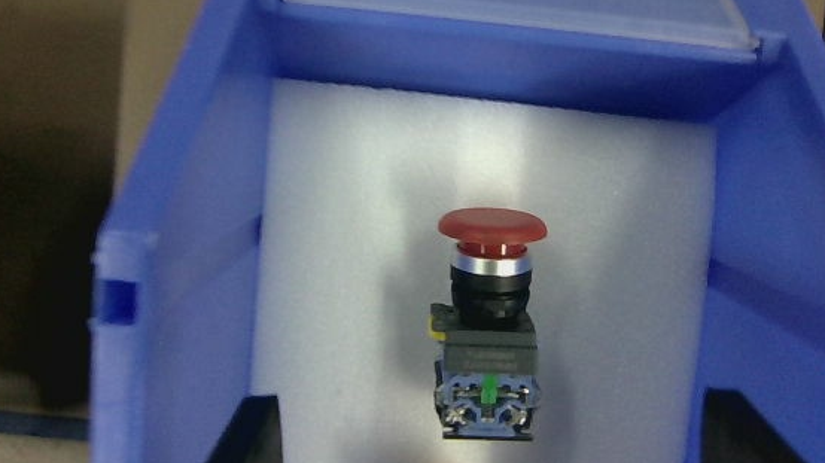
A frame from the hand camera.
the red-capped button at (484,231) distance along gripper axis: 7.9 cm
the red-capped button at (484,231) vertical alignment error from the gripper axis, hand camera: up by 2.5 cm
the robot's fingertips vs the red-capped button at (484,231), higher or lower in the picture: lower
